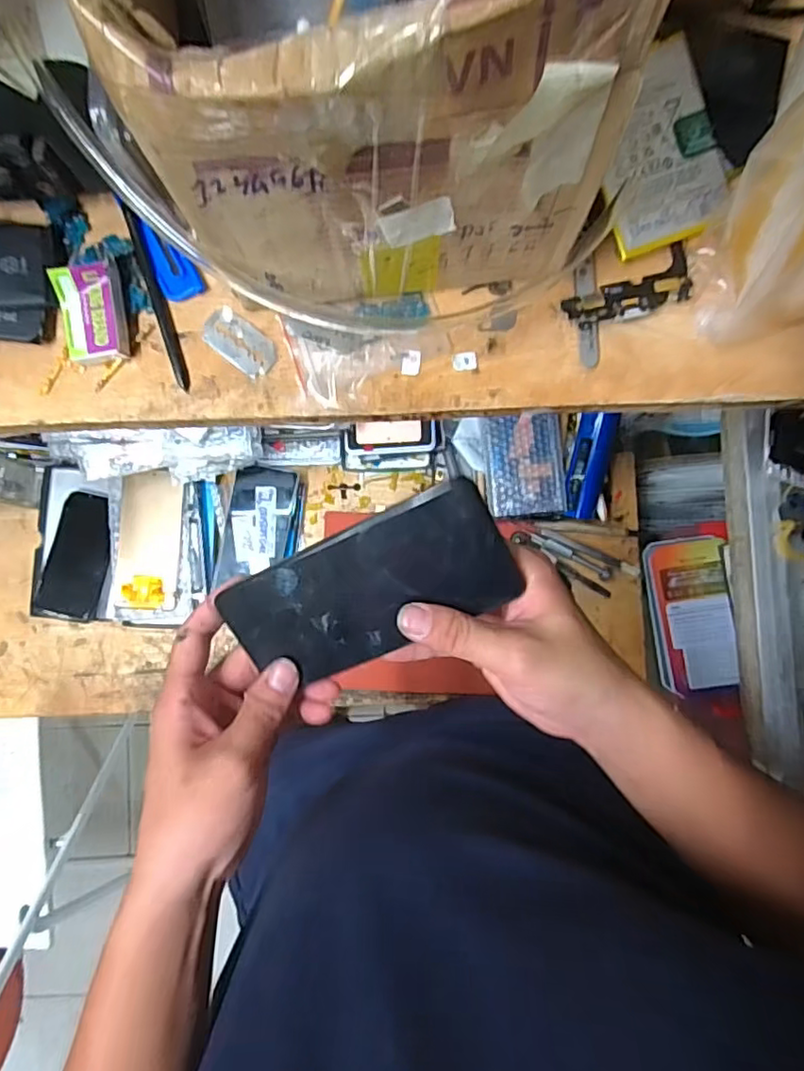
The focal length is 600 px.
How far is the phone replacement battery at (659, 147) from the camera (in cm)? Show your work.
Opposite edges: (668, 38), (668, 246)
Physical size across the line of sight ≈ 10.3 cm
Size in pixels = 246 − 38 = 208 px
Distance = focal length × physical size / size in pixels = 600 × 10.3 / 208 = 29.7 cm
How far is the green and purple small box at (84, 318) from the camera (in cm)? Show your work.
Opposite edges: (81, 263), (100, 362)
Physical size across the line of sight ≈ 5.2 cm
Size in pixels = √((100 − 81)² + (362 − 263)²) = 101 px
Distance = focal length × physical size / size in pixels = 600 × 5.2 / 101 = 30.9 cm
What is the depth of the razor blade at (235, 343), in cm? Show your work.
Opposite edges: (207, 319), (272, 368)
Physical size across the line of sight ≈ 4.3 cm
Size in pixels = √((272 − 207)² + (368 − 319)²) = 81 px
Distance = focal length × physical size / size in pixels = 600 × 4.3 / 81 = 31.9 cm
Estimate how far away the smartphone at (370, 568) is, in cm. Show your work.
Opposite edges: (243, 650), (499, 529)
Physical size across the line of sight ≈ 15.5 cm
Size in pixels = √((499 − 243)² + (650 − 529)²) = 283 px
Distance = focal length × physical size / size in pixels = 600 × 15.5 / 283 = 32.9 cm
